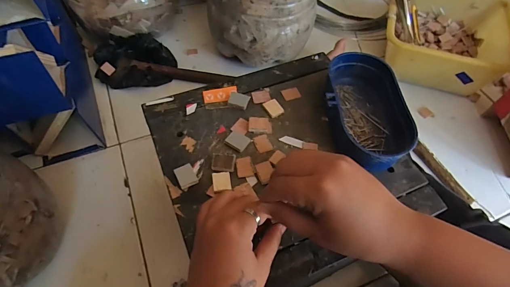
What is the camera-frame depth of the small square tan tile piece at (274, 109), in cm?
40.4
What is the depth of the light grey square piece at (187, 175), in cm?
34.5
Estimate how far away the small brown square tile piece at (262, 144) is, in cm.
37.7
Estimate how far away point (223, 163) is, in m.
0.353
